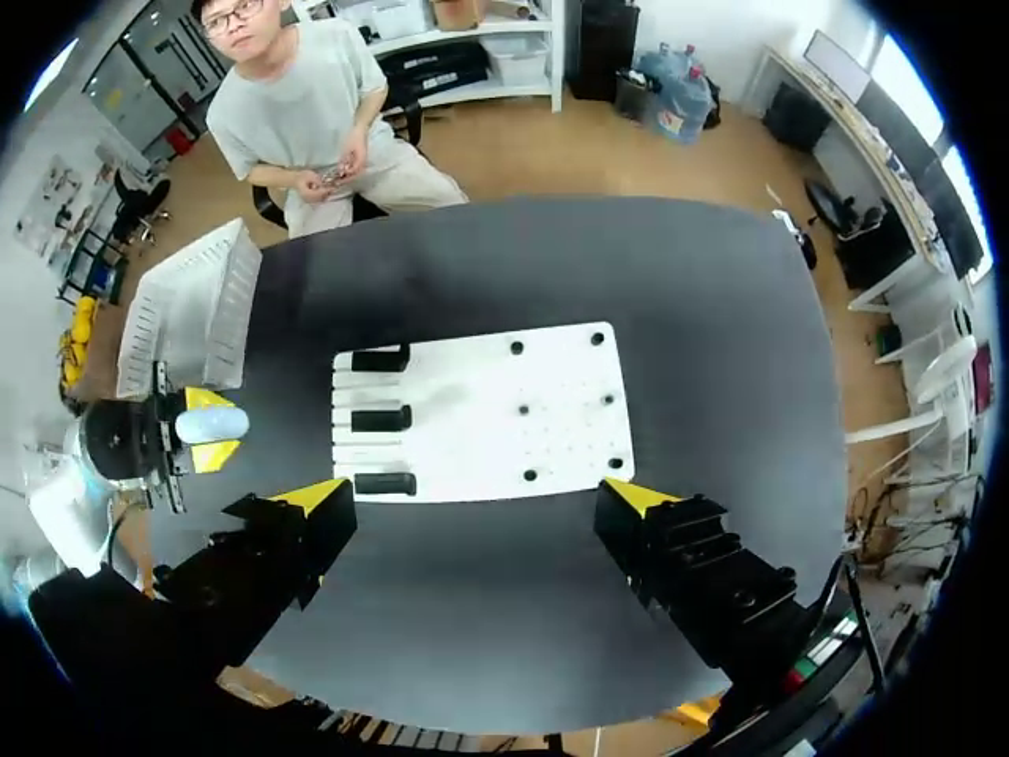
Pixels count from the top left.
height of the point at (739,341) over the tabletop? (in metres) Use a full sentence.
Relative to the tabletop, the height of the point at (739,341) is 0.000 m.

